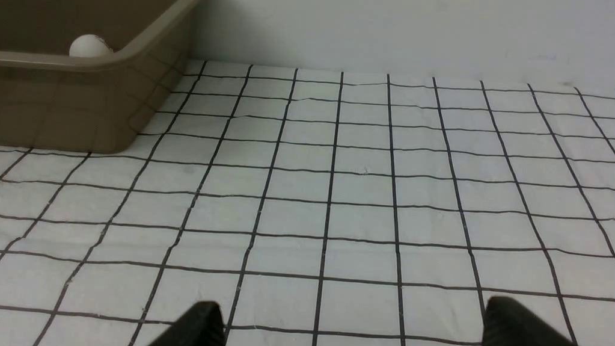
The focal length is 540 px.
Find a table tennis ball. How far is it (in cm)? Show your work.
Location: (88, 45)
Opposite edges: (70, 45), (107, 45)
Apparent size = 107 − 70 = 37 px
Actual size ≈ 3.1 cm
Distance = focal length × actual size / apparent size = 540 × 3.1 / 37 = 45.2 cm
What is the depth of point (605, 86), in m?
0.562
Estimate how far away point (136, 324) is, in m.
0.296
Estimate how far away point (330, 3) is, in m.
0.539
